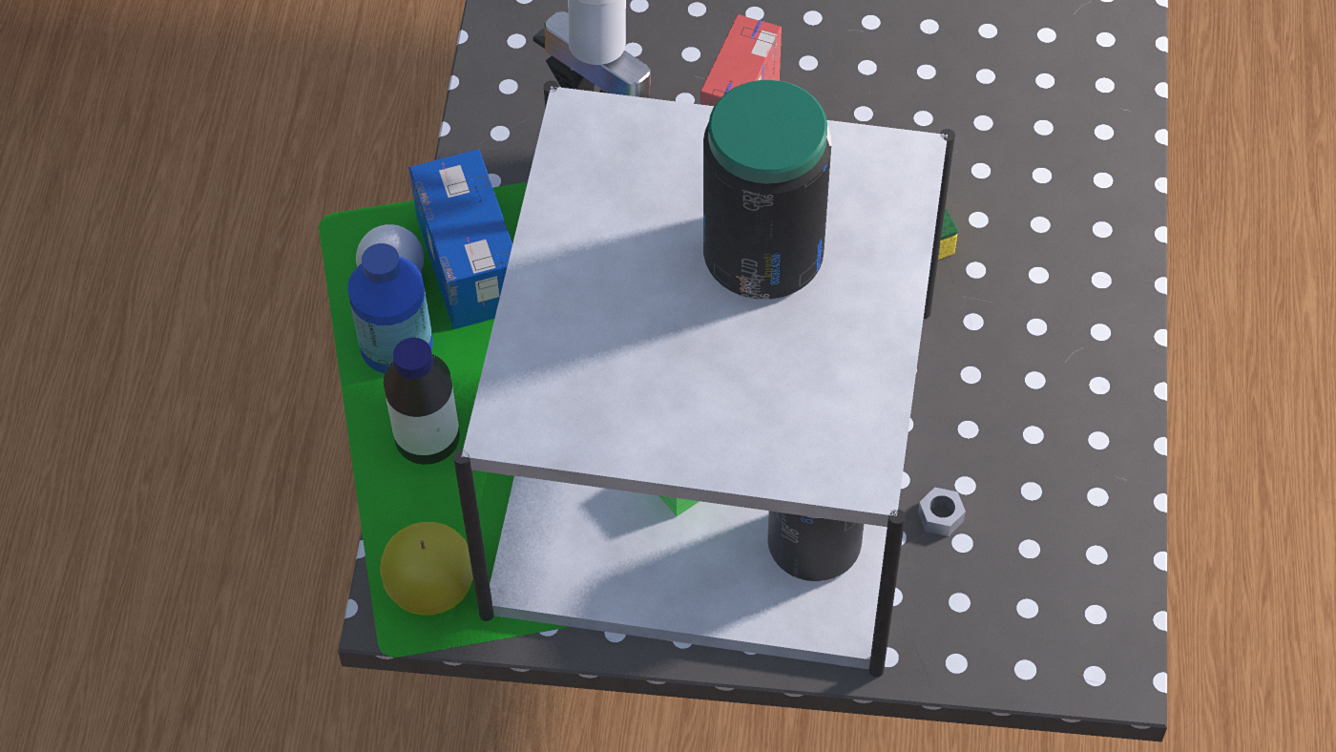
- what depth is the box at (463, 234) at
No need to be exact.
- 7 ft
- How far away does pixel (508, 224) sit from the point where this was shot? No need to be exact.
- 7 ft
- How far does the camera sit from the bottle at (421, 403)? No need to be exact.
- 6 ft
